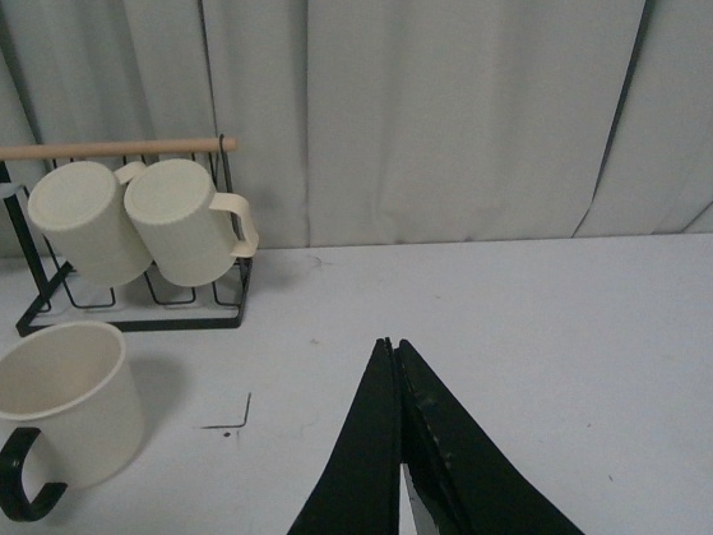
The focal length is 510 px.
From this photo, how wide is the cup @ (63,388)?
8.4 centimeters

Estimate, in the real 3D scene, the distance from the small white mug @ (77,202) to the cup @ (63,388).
14.8 centimeters

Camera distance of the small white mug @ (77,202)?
41.6 centimeters

